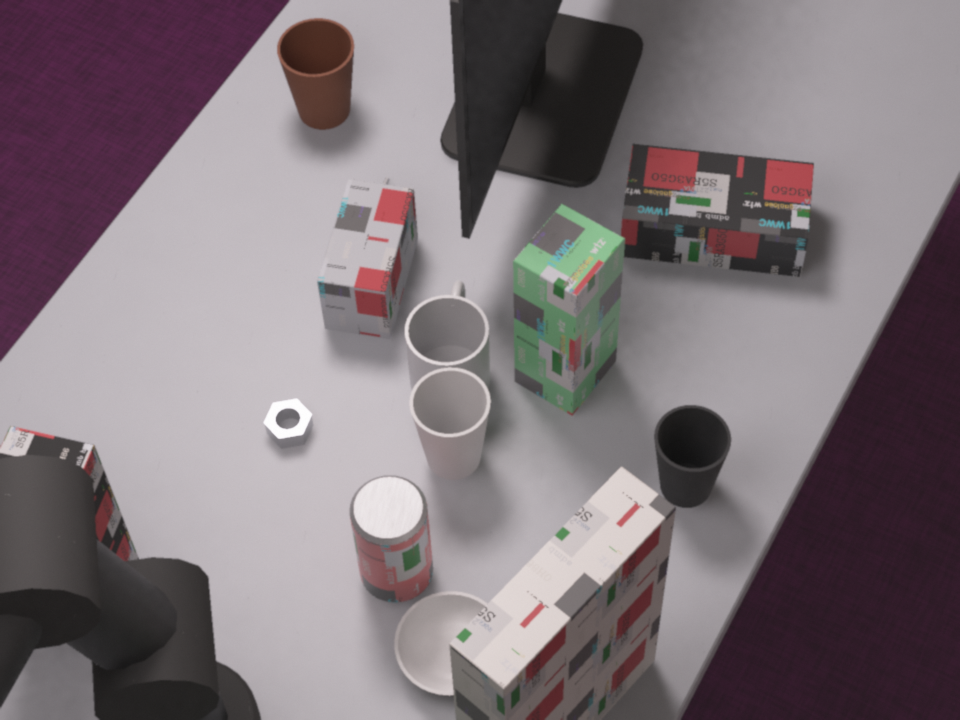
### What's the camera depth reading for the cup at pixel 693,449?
1.72 m

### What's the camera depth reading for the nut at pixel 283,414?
1.77 m

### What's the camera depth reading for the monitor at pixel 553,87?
1.98 m

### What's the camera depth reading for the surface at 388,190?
1.82 m

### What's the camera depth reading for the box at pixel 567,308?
1.63 m

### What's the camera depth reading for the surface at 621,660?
1.55 m

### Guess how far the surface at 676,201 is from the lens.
1.83 m

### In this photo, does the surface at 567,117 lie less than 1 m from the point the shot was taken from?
No

